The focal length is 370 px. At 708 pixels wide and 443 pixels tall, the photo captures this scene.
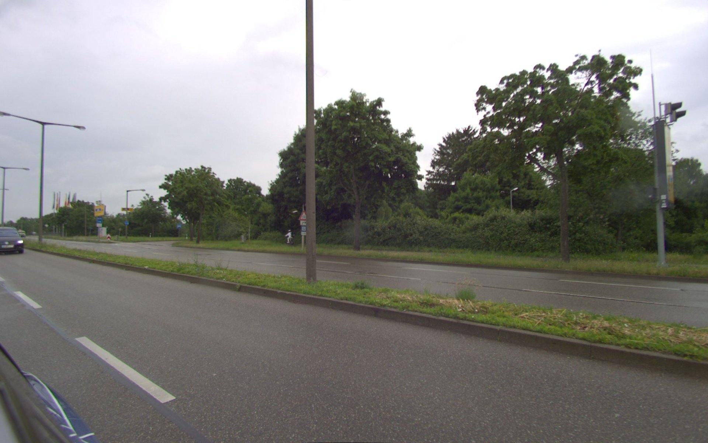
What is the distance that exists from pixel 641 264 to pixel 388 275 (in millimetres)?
10924

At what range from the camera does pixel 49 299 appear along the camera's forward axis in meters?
8.00

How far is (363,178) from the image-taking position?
2433 cm

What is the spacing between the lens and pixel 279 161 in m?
38.9

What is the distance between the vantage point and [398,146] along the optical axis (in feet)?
77.7

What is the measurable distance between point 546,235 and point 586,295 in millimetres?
15421

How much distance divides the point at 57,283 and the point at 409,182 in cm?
1753

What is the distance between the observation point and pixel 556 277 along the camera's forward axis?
507 inches

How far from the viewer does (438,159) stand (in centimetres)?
5456

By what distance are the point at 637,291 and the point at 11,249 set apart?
3349 cm

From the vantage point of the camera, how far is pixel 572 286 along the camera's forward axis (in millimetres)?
10244

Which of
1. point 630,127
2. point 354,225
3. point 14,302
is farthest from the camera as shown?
point 354,225

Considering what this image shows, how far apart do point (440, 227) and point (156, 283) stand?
69.9 feet

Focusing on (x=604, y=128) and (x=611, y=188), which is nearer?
(x=604, y=128)

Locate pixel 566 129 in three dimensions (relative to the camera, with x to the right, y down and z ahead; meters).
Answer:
(8.72, -3.52, 14.73)

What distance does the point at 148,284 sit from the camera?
398 inches

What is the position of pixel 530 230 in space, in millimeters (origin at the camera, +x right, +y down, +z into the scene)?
(11620, 634, 23478)

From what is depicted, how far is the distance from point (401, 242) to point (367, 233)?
433 centimetres

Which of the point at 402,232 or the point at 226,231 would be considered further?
the point at 226,231

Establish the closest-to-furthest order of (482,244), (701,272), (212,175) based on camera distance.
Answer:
(701,272) → (482,244) → (212,175)

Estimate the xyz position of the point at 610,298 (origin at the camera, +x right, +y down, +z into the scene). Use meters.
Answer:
(5.69, 1.65, 8.00)

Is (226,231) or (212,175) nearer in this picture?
(212,175)

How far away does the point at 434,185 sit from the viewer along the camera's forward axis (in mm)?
52759
